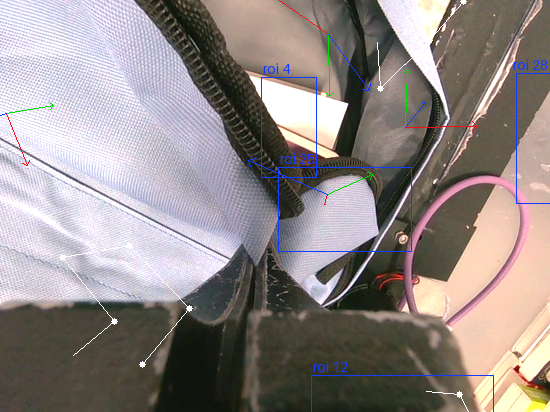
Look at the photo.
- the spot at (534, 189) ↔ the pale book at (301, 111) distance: 26 cm
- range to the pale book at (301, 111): 22 cm
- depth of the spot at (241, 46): 25 cm
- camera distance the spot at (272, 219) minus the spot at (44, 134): -6 cm
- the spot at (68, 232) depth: 24 cm
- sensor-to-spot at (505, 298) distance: 37 cm
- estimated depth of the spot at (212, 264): 25 cm
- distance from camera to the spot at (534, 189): 33 cm
